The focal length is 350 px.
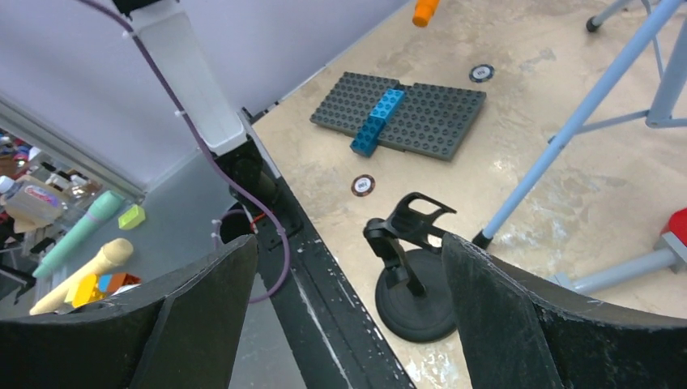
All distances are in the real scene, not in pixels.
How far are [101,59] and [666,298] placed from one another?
864mm

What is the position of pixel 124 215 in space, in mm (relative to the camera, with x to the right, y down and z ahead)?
(-470, 35, 726)

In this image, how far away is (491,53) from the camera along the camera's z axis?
0.594 meters

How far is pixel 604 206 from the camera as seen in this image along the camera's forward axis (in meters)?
0.402

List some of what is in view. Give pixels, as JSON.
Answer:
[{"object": "mic stand", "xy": [413, 276]}]

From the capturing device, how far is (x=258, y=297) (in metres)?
0.516

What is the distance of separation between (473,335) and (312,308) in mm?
391

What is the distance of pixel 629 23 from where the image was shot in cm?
51.5

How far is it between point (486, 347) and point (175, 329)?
0.086 metres

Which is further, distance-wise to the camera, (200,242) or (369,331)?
(200,242)

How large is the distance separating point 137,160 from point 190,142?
0.382ft

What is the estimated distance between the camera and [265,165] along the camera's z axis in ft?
2.233

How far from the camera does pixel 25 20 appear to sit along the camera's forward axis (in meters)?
0.535

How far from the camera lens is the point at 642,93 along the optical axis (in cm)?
45.2

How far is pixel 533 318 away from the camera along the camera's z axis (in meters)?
0.078

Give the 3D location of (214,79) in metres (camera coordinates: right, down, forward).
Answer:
(-0.168, -0.148, 0.433)

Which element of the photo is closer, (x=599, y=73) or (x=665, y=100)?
(x=665, y=100)

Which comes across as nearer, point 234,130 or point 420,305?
point 420,305
